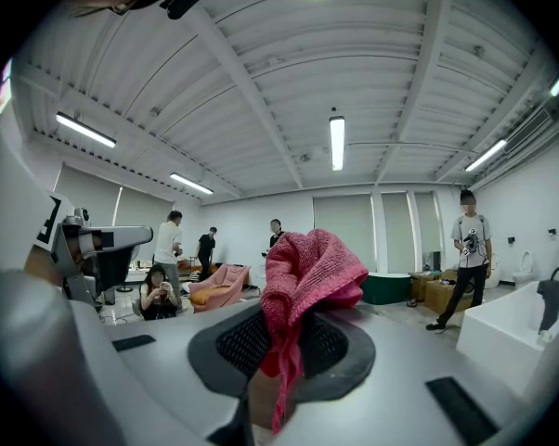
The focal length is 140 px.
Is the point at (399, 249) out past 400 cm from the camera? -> no
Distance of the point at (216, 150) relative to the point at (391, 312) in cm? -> Around 419 cm, point to point.
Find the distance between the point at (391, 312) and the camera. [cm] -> The camera is 166 cm from the point at (391, 312).
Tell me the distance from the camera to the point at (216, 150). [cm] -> Roughly 236 cm.
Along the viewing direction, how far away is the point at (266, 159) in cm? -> I'd estimate 269 cm.
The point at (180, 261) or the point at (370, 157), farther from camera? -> That's the point at (180, 261).
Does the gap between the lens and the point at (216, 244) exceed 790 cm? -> no
